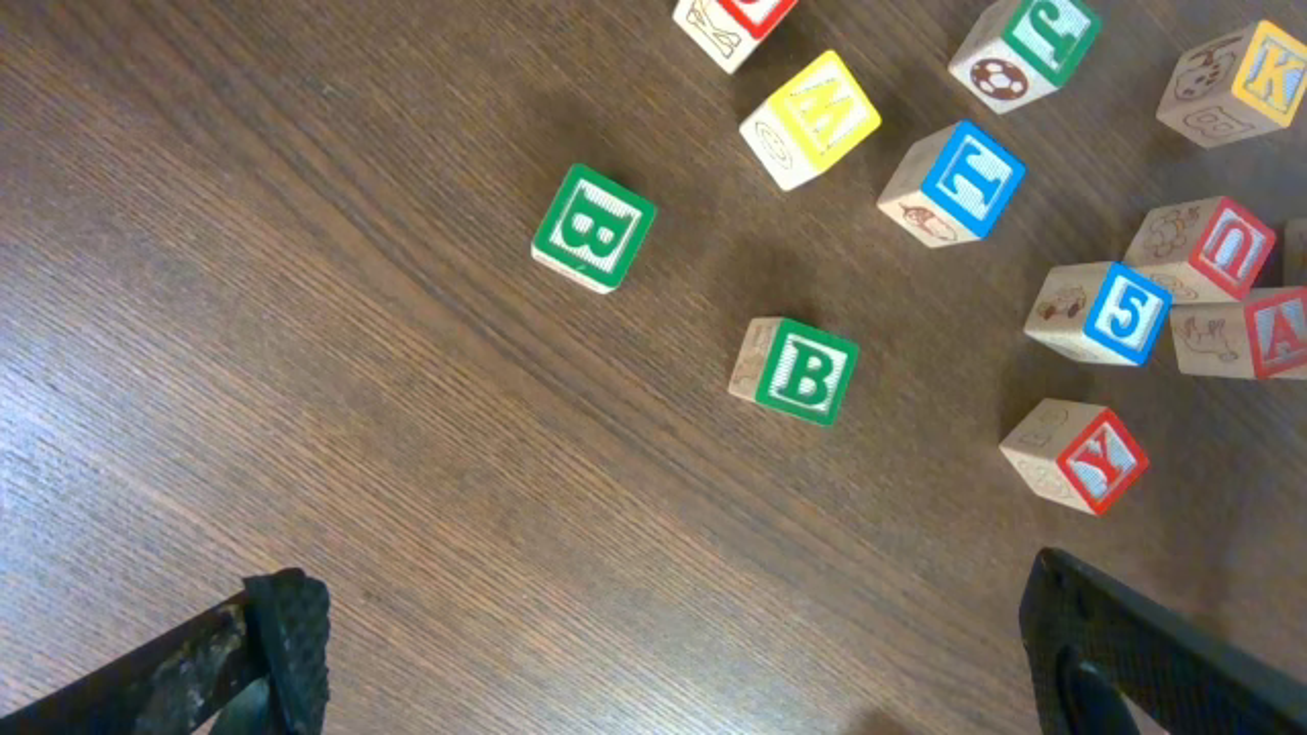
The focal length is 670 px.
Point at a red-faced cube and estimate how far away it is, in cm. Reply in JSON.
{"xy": [1073, 452], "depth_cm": 24.1}
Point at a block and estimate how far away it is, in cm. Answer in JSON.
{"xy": [813, 119], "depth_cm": 21.5}
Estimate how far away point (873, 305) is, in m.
0.26
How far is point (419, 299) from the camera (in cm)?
22.6
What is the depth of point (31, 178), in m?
0.20
